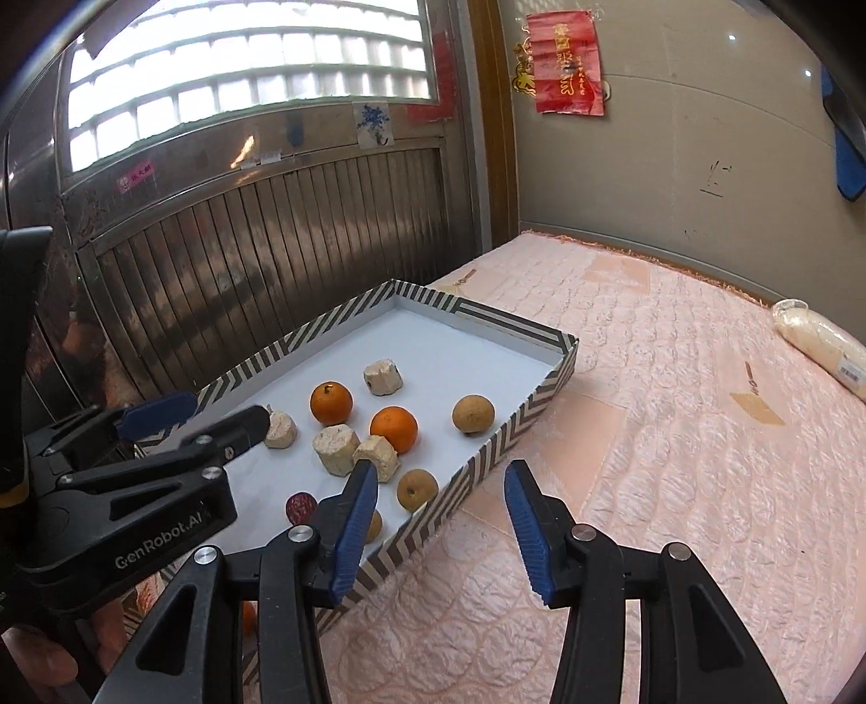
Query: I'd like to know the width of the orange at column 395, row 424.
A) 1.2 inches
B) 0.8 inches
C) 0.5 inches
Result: A
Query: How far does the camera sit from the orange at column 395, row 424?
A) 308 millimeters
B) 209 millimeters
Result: B
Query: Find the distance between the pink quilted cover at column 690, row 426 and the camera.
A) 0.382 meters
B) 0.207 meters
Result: B
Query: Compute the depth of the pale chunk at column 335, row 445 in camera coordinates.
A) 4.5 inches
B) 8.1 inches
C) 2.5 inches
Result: B
